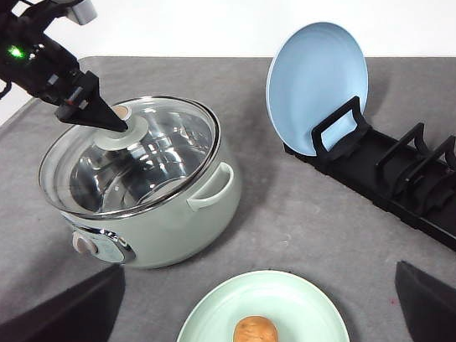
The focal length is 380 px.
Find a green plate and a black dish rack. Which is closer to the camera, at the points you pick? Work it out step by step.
Green plate: pixel (312, 329), depth ≈ 44.4 cm
Black dish rack: pixel (417, 185), depth ≈ 54.0 cm
Depths: 44.4 < 54.0
Closer to the camera: green plate
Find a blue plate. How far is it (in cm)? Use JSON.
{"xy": [317, 72], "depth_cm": 60.0}
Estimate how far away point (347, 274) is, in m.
0.49
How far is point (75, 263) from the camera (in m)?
0.59
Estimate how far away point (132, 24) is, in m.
0.96
